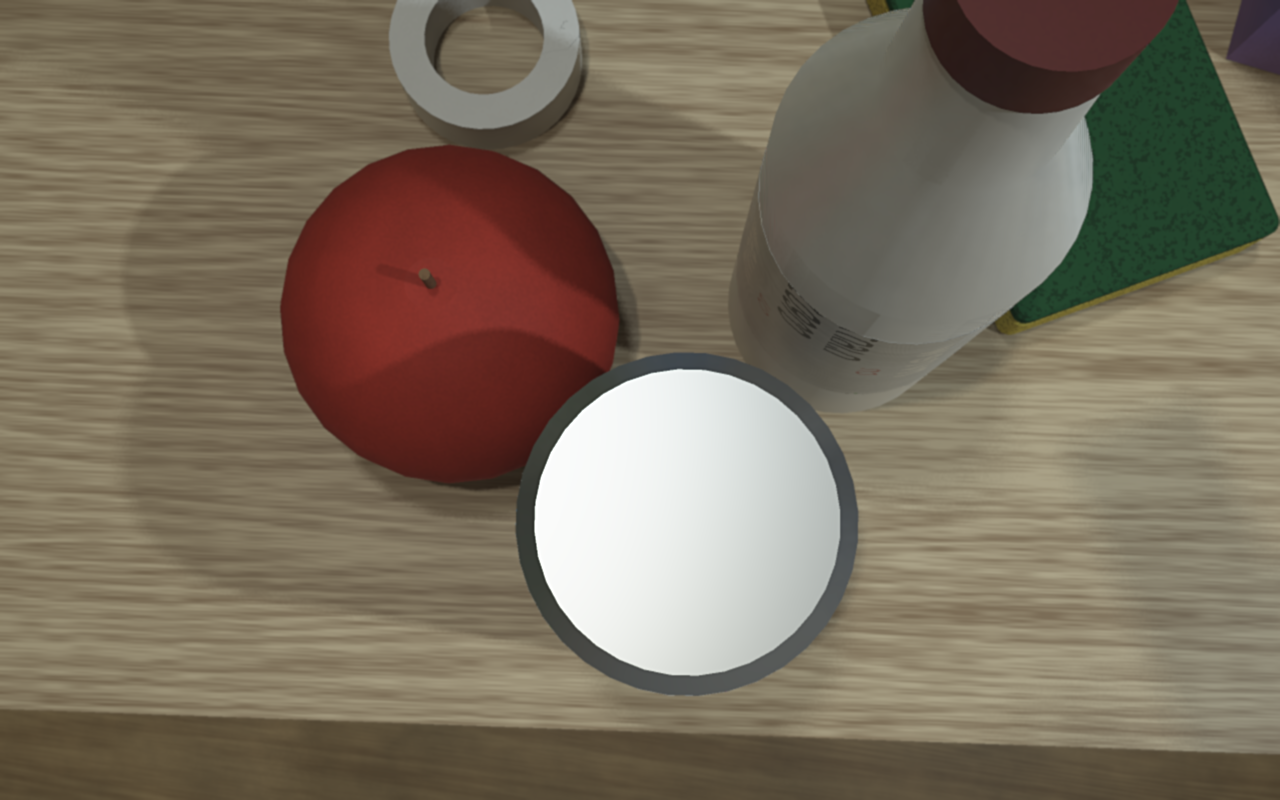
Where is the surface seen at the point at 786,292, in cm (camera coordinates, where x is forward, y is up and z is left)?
(31.5, 2.2, -3.0)

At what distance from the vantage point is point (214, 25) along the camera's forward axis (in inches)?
17.09

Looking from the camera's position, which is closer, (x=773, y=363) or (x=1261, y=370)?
(x=773, y=363)

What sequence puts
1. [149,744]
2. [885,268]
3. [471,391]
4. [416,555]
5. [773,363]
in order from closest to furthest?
[885,268], [471,391], [773,363], [416,555], [149,744]

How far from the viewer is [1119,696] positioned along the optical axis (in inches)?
16.14

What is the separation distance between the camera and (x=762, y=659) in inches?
11.48

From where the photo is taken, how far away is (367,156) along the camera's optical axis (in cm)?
42.9

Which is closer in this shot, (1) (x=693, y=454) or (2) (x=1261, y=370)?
(1) (x=693, y=454)

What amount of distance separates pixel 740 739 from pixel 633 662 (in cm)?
88.4

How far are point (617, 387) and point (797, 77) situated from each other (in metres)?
0.067

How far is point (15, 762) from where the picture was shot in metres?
1.147

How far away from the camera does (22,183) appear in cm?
42.8

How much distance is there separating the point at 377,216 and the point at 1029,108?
0.184 meters

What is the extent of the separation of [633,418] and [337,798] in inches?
36.30

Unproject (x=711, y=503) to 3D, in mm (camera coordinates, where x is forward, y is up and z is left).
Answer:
(295, -20, -14)

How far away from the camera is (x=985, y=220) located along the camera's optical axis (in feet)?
0.831

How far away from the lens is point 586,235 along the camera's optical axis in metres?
0.369

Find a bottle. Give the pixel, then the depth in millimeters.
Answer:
(922,186), 248 millimeters

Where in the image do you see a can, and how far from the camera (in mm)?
(686, 524), 294 mm
